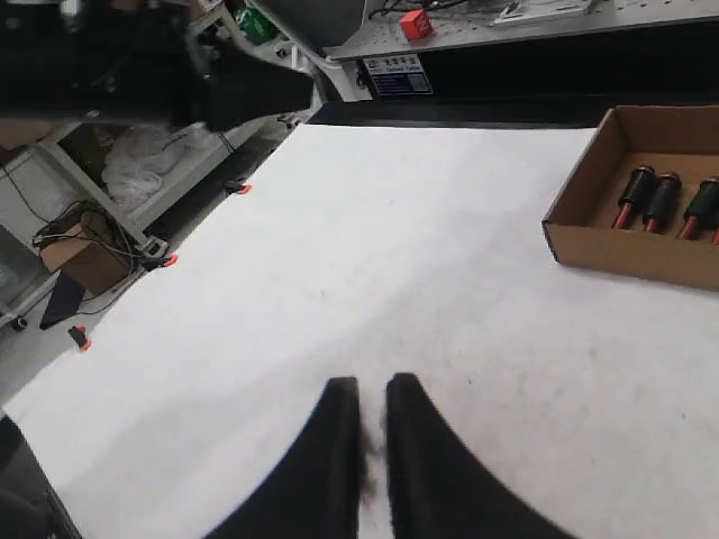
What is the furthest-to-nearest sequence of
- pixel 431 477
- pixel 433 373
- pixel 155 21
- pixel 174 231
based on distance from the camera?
pixel 174 231 → pixel 433 373 → pixel 155 21 → pixel 431 477

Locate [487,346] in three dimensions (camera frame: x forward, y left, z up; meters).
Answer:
(0.437, -0.097, -0.080)

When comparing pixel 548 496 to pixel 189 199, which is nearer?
pixel 548 496

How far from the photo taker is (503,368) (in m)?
0.41

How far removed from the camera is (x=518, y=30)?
2.173 ft

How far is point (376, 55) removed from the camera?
32.49 inches

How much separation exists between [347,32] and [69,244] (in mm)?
1591

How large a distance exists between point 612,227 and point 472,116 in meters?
0.29

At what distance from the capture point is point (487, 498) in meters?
0.07

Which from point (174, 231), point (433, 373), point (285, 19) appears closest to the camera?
point (433, 373)

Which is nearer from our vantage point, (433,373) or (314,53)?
(433,373)

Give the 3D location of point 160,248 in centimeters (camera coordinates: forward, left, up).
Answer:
(232.0, 86.2, -1.3)

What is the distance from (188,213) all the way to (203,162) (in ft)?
0.80

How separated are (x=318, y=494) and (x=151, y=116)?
0.982ft

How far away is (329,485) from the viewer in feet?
0.27

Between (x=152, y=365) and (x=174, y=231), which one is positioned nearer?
(x=152, y=365)

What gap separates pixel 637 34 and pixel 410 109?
11.90 inches

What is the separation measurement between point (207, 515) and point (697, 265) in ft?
1.33

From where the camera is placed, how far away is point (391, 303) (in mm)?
518

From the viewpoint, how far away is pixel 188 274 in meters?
0.72

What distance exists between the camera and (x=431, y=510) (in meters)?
0.08

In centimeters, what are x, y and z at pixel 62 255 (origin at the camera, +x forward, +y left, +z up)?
(226.9, 124.0, -4.0)

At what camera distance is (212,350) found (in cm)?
58.2
